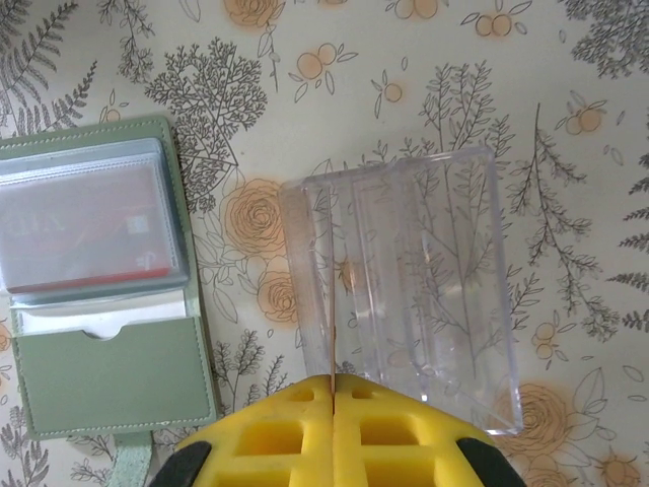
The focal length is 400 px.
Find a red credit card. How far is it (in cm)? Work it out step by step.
Location: (93, 227)
Edges: (76, 173), (90, 284)
Size in pixels = √((90 - 76)² + (284 - 173)²) = 112 px
Physical size ≈ 5.4 cm
Distance from the camera = focal length · physical size / size in pixels = 400 · 5.4 / 112 = 19.3 cm
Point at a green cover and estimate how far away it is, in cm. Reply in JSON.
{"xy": [143, 379], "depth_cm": 20.5}
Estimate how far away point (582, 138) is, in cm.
18.8
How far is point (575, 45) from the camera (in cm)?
18.4
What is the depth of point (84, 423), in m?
0.209
